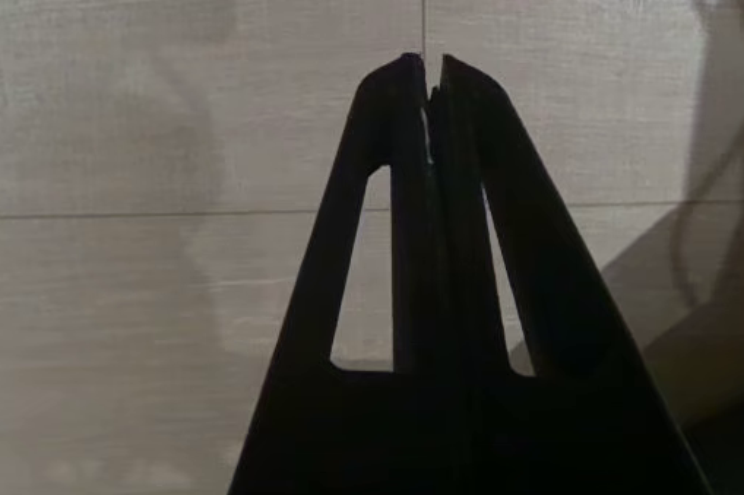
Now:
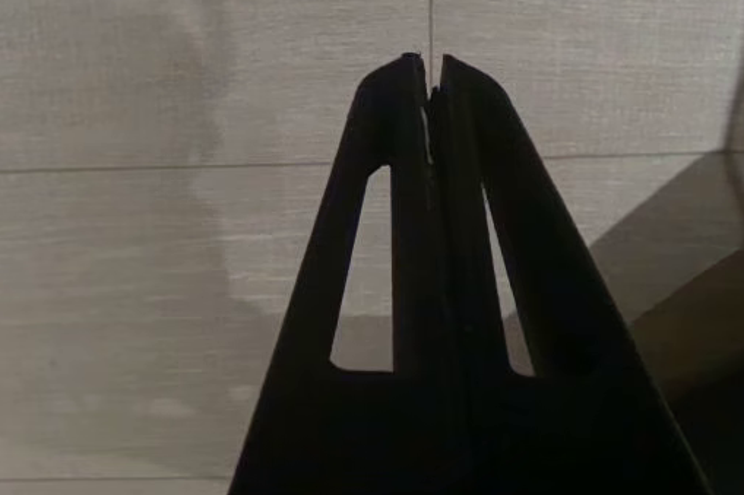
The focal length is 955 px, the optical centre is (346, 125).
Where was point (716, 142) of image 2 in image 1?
[688, 192]
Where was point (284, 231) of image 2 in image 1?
[286, 276]
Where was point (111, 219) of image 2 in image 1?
[125, 263]
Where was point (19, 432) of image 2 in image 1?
[27, 477]
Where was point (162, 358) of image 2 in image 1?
[168, 401]
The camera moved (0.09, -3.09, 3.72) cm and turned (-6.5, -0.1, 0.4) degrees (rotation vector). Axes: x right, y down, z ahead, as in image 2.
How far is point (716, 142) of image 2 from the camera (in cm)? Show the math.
Same point in image 1: (688, 192)
Lens distortion: small
With the camera's turn undone = (688, 192) rotated by (6.5, 0.1, -0.4) degrees = (689, 81)
Parallax in y = 81 - 142 = -61 px
Pixels from centre = 81 - 125 = -44 px
Depth = (focal length * move down - pixels from centre * move ahead) / parallax = (955 * (-3.09) - (-44) * 3.72) / (-61) = (-2950.95 - (-163.68)) / (-61) = -2787.27 / (-61) = 45.7 cm
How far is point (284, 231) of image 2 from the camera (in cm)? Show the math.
Same point in image 1: (286, 276)
Lens distortion: small
With the camera's turn undone = (286, 276) rotated by (6.5, 0.1, -0.4) degrees = (289, 167)
Parallax in y = 167 - 231 = -64 px
Pixels from centre = 167 - 125 = 42 px
Depth = (focal length * move down - pixels from centre * move ahead) / parallax = (955 * (-3.09) - 42 * 3.72) / (-64) = (-2950.95 - 156.24) / (-64) = -3107.19 / (-64) = 48.5 cm
